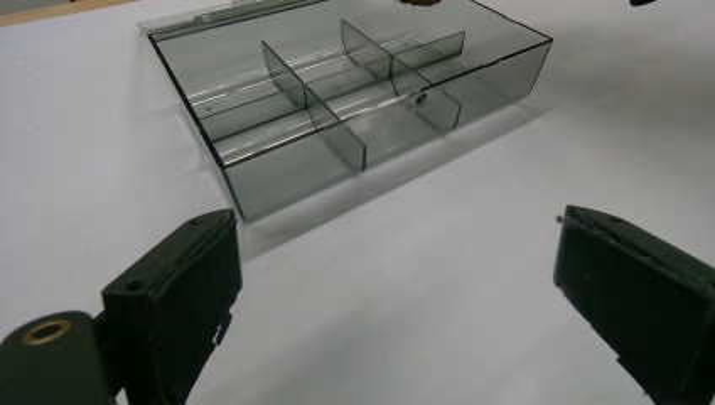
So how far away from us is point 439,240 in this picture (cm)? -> 16.6
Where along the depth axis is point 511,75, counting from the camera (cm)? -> 19.6
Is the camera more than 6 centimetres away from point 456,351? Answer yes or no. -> Yes.
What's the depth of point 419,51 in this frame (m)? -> 0.237
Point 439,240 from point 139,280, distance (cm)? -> 12.8
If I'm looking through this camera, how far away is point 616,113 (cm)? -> 22.6
